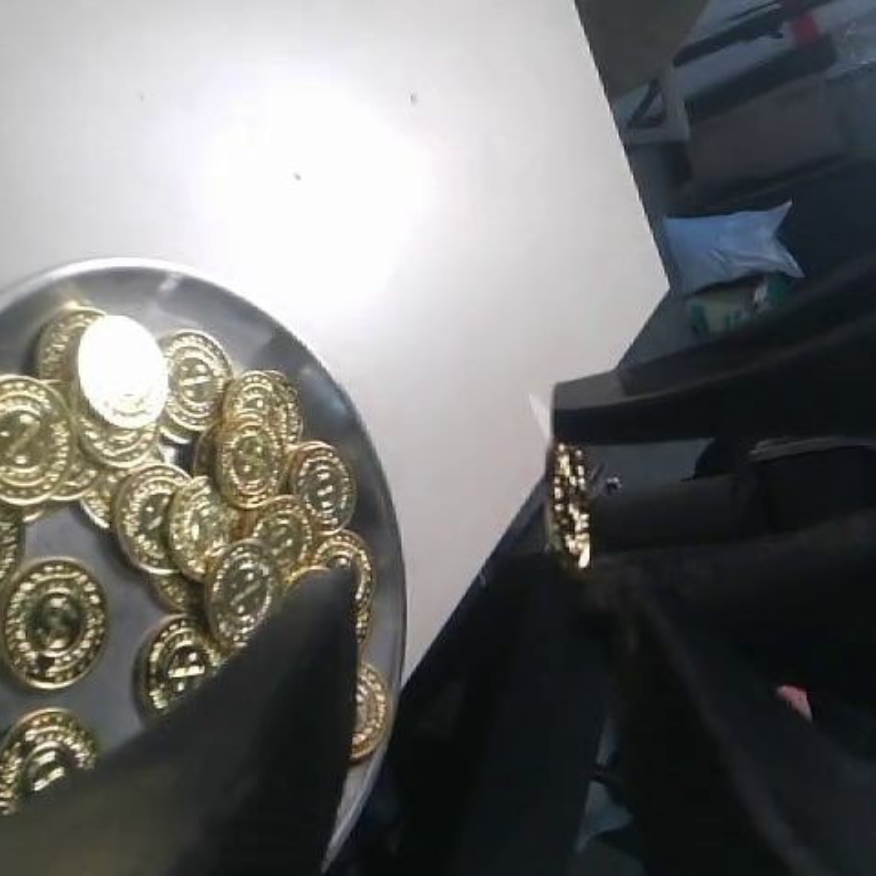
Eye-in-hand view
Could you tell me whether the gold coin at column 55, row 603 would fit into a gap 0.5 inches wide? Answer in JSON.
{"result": false}
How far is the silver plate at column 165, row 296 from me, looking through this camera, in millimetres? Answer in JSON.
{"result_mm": 296}
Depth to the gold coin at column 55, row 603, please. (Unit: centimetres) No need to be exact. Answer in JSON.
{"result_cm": 24}
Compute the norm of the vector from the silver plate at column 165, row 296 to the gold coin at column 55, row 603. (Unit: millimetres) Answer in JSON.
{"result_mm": 103}
